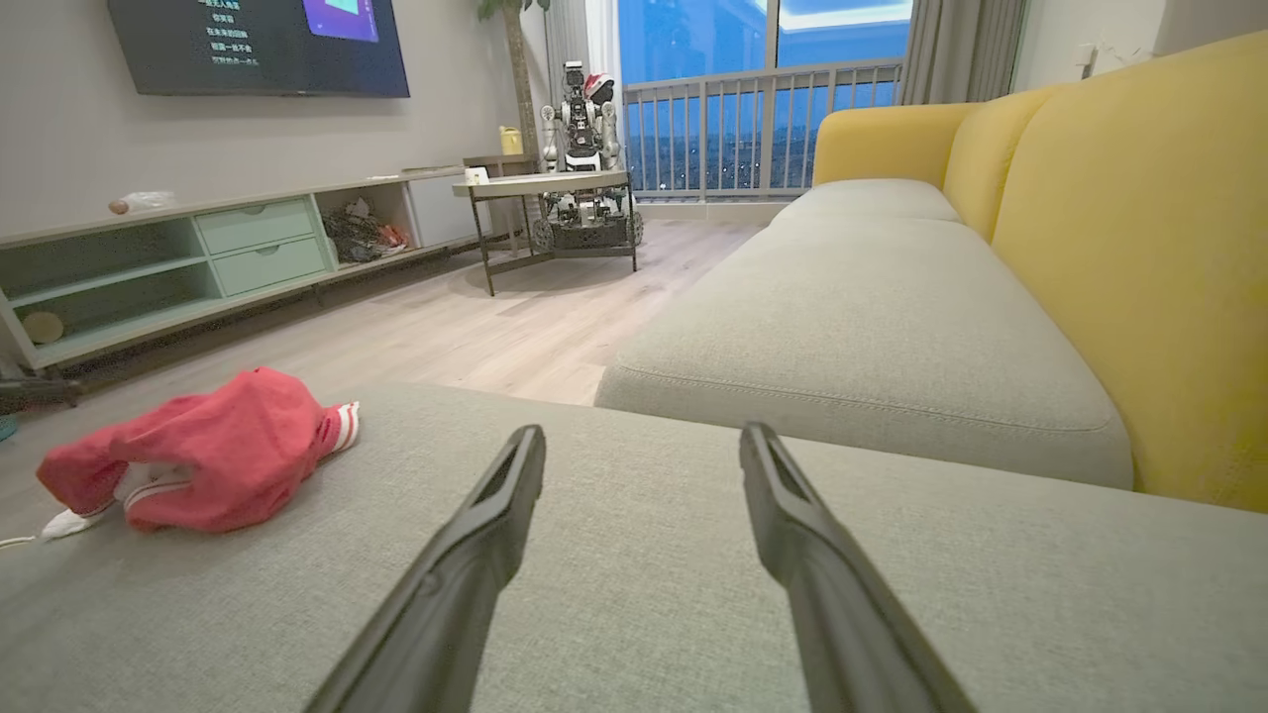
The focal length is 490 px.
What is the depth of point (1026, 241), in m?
0.851
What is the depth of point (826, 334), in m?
0.584
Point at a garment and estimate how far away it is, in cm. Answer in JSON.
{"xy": [204, 463], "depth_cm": 27.2}
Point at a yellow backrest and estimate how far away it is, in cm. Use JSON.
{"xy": [1133, 211], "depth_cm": 50.7}
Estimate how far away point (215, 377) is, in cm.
150.9
